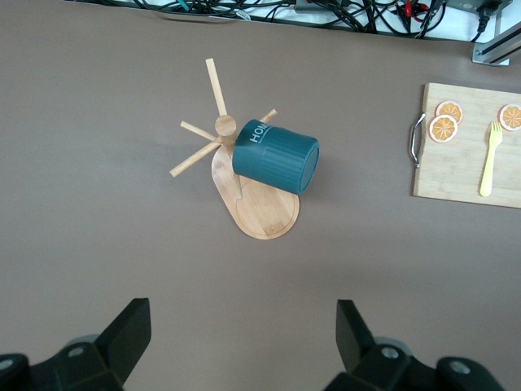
Prompt: The ribbed teal cup at 275,156 closer than 450 millimeters to the fingertips?
a. Yes
b. No
Response: a

